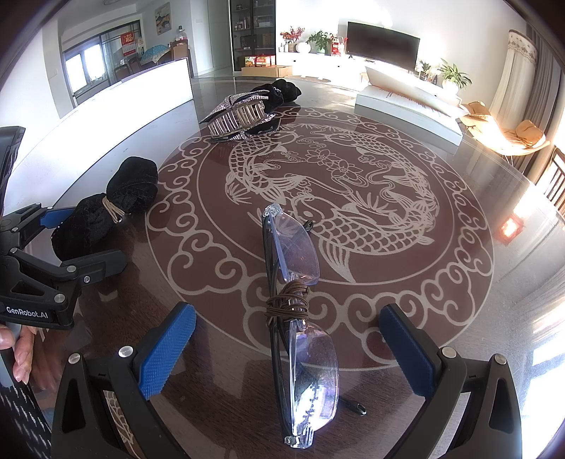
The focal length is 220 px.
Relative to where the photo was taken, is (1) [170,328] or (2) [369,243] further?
(2) [369,243]

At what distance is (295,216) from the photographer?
0.15m

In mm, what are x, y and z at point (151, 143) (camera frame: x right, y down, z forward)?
(-190, -138, 238)

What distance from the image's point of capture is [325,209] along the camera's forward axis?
0.516 feet

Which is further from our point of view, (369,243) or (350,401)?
(369,243)

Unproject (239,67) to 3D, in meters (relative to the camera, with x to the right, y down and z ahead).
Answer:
(-0.735, -2.724, 2.525)

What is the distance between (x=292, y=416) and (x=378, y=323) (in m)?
0.07

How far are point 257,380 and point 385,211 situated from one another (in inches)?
5.78

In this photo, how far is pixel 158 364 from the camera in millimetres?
62

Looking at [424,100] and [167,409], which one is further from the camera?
[424,100]

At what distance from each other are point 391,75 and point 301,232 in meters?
0.38

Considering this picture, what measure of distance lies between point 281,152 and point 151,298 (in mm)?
174

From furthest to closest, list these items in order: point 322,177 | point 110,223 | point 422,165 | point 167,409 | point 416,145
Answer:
point 416,145 → point 422,165 → point 322,177 → point 110,223 → point 167,409

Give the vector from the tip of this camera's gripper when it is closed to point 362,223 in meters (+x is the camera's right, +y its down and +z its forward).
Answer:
(0.054, -0.050, 0.020)

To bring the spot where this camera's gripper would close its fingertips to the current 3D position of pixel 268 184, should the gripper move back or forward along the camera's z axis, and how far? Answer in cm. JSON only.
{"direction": "forward", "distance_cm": 4.5}

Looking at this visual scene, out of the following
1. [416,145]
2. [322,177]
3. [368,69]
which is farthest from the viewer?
[368,69]

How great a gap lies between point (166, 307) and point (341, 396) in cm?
10.9

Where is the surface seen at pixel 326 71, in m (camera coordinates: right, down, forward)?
(0.513, -2.191, 2.124)

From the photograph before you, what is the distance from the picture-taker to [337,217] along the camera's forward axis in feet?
0.50

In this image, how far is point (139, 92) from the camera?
238mm

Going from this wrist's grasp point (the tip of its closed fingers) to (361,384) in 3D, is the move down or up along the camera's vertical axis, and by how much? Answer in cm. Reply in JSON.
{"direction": "down", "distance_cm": 3.6}

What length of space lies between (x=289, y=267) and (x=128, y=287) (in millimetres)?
112

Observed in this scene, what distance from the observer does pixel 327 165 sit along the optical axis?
19.3 cm

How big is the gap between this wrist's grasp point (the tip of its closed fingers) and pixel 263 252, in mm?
34

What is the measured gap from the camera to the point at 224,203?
16.1cm

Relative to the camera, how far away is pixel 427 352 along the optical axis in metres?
0.06

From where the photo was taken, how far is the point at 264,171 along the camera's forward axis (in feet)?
0.61
